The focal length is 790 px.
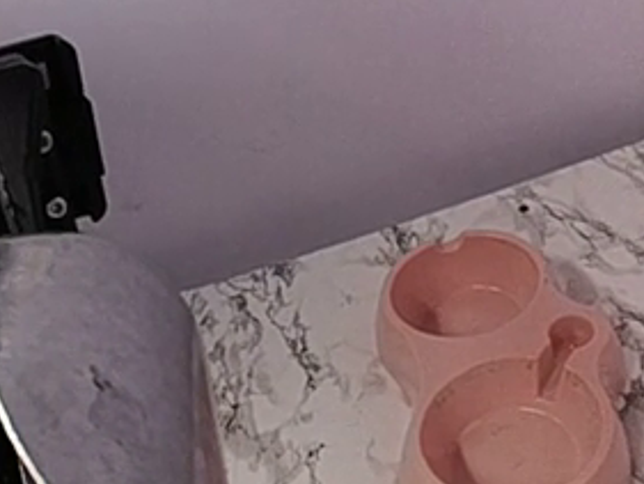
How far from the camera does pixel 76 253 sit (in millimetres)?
112

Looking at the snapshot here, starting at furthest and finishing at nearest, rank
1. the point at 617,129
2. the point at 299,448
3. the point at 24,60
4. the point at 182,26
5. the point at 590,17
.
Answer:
1. the point at 617,129
2. the point at 590,17
3. the point at 182,26
4. the point at 299,448
5. the point at 24,60

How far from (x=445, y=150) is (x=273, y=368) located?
1.000 feet

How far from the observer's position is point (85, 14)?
2.208ft

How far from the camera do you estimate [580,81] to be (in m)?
0.818

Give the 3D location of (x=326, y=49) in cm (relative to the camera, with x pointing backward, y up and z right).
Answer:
(-74.1, 18.3, 0.6)

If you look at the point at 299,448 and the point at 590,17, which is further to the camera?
the point at 590,17

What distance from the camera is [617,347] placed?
0.562 meters

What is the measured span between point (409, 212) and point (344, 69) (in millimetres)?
184

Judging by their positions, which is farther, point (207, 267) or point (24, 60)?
point (207, 267)

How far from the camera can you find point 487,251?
0.670 meters

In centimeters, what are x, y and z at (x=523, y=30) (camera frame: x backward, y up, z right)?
(-77.2, 21.1, 20.9)

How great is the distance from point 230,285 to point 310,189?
0.130 meters

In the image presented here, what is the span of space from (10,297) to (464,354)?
49.8 cm

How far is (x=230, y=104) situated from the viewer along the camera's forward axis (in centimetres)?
75.1

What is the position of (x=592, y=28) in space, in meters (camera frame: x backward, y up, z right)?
(-0.787, 0.220, 0.291)

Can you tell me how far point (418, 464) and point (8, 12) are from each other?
1.696 feet

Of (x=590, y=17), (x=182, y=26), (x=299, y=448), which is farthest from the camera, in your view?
(x=590, y=17)

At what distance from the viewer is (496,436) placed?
55.2 centimetres

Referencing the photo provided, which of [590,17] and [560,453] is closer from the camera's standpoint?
[560,453]

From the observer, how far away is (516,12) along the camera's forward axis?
76.0cm

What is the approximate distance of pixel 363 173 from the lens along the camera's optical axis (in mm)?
820

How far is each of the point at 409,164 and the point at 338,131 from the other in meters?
0.089
